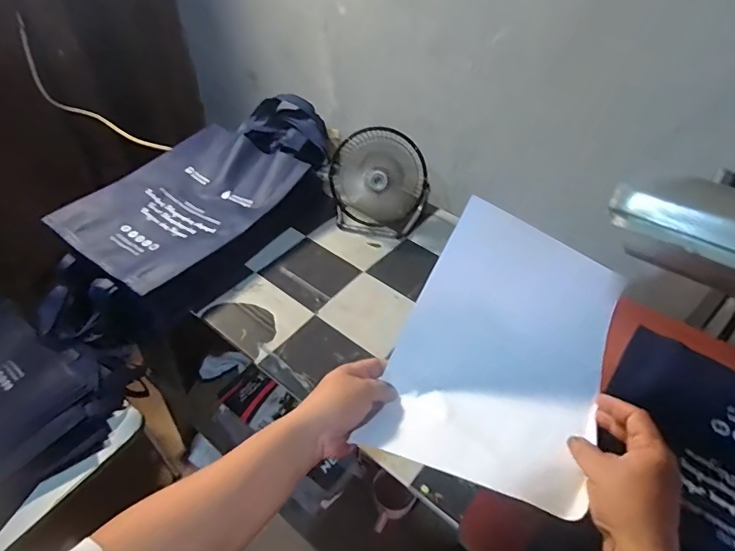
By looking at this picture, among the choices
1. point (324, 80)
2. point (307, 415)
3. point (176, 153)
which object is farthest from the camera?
point (324, 80)

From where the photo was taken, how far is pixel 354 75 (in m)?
1.085

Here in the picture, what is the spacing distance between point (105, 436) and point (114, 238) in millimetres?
456

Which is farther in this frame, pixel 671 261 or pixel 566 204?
pixel 566 204

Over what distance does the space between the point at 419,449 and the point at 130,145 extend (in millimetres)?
1455

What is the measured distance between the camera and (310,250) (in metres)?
0.898

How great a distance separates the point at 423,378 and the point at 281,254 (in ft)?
1.546

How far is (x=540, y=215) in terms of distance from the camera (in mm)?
916

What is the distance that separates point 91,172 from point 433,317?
1380 millimetres

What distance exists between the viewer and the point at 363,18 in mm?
1000

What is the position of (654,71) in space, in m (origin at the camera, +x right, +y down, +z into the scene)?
(0.431, -0.307, 0.727)

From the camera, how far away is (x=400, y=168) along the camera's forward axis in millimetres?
886

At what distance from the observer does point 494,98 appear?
89.5 centimetres

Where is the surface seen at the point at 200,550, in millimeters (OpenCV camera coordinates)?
(-125, 207, 363)

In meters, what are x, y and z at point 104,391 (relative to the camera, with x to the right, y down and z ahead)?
(-0.559, 0.247, 1.028)

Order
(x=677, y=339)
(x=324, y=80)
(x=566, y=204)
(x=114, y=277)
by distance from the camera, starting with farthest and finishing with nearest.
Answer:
(x=324, y=80) → (x=566, y=204) → (x=114, y=277) → (x=677, y=339)

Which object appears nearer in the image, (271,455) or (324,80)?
(271,455)

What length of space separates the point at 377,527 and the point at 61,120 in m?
1.275

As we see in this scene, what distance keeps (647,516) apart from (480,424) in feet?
0.486

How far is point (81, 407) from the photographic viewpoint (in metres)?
0.977

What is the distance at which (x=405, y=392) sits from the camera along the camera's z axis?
1.642 feet

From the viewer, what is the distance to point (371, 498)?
99.4cm

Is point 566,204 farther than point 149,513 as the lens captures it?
Yes
